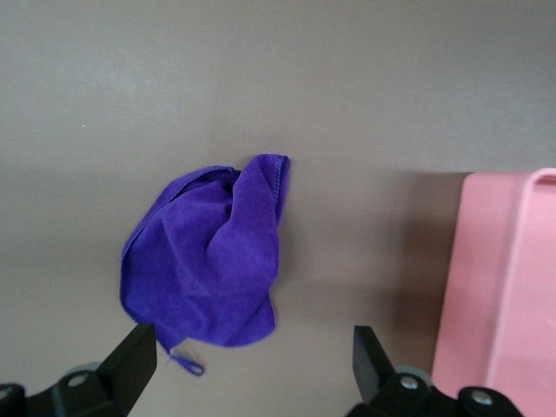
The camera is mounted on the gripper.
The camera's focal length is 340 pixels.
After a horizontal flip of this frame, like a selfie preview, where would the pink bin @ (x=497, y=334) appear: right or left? Left
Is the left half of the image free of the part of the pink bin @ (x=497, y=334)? Yes
